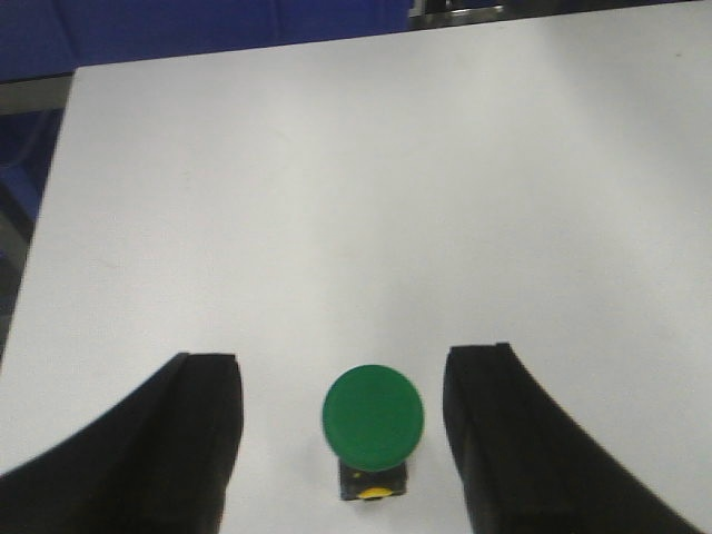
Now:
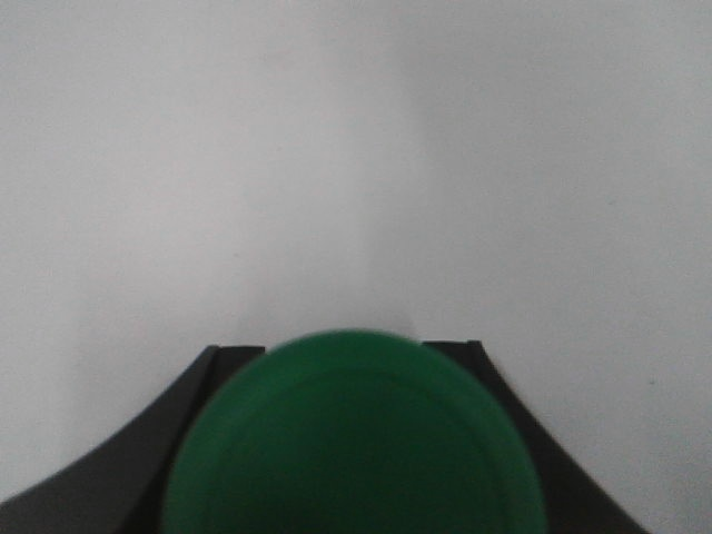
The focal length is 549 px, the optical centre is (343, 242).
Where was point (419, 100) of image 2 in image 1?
[427, 269]
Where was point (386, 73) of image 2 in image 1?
[411, 256]
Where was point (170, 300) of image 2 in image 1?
[309, 362]
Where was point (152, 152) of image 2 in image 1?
[298, 293]
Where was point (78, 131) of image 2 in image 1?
[263, 283]
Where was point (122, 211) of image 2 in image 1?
[285, 320]
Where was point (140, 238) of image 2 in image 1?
[294, 333]
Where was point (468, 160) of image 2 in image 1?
[452, 298]
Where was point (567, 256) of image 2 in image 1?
hidden
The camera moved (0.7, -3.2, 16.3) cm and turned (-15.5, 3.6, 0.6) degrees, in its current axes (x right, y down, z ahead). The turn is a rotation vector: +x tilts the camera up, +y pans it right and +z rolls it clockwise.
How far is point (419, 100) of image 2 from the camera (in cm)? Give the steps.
Match in image 1: (427, 269)
Lens distortion: small
Corrected for the turn = (427, 269) rotated by (15.5, -3.6, -0.6) degrees = (393, 118)
Disparity in x = 393 - 419 = -26 px
Pixels from centre = 393 - 343 = 50 px
Depth = (focal length · move right - pixels from centre · move ahead) / disparity = (549 · 0.7 - 50 · 16.3) / (-26) = (384.3 - 815) / (-26) = -430.7 / (-26) = 16.6 cm
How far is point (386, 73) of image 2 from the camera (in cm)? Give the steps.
Match in image 1: (411, 256)
Lens distortion: small
Corrected for the turn = (411, 256) rotated by (15.5, -3.6, -0.6) degrees = (377, 104)
Disparity in y = 104 - 73 = 31 px
Pixels from centre = 104 - 242 = -138 px
Depth = (focal length · move down - pixels from centre · move ahead) / disparity = (549 · (-3.2) - (-138) · 16.3) / 31 = (-1756.8 - (-2249.4)) / 31 = 492.6 / 31 = 15.9 cm
